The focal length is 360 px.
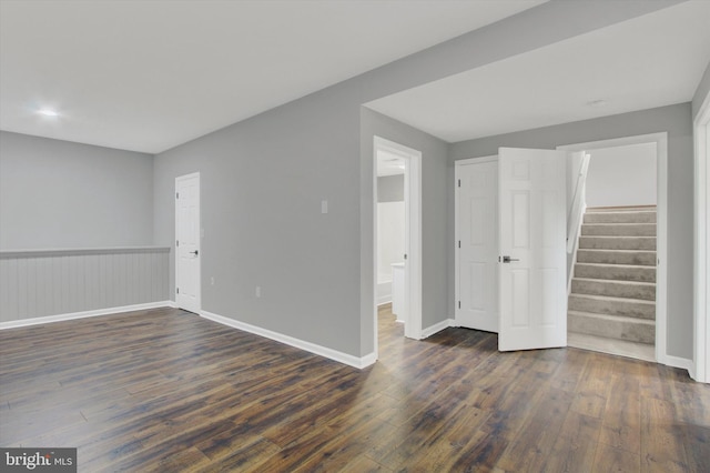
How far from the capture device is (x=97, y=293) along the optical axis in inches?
214

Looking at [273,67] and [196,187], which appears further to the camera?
[196,187]

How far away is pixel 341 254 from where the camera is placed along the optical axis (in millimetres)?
3449

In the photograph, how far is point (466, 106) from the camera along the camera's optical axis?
3330 mm

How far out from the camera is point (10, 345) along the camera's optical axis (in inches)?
157

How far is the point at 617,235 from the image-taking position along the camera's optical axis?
18.1ft

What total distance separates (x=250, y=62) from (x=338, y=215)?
1.51 meters

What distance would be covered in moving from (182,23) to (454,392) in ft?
10.8

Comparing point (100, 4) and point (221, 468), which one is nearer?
point (221, 468)

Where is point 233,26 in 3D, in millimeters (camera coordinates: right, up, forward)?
(-830, 1436, 2463)

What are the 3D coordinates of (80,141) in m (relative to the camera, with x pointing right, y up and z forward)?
(-4.30, 1.49, 5.65)

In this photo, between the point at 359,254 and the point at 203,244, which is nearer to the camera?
the point at 359,254

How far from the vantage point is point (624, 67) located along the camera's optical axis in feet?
8.39

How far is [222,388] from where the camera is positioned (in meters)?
2.88

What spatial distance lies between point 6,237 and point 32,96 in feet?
8.52

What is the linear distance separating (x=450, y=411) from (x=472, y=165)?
9.94 ft

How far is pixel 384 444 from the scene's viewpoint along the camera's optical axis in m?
2.11

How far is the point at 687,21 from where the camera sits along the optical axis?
6.60 feet

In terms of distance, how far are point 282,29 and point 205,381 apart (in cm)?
279

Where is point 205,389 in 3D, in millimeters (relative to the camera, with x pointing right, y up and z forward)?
(-1184, -1211, 2861)

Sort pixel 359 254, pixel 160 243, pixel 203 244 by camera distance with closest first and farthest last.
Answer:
pixel 359 254 → pixel 203 244 → pixel 160 243

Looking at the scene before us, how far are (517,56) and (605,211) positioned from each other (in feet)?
17.7

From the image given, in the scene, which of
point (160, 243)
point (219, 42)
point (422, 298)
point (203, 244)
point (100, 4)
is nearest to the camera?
point (100, 4)
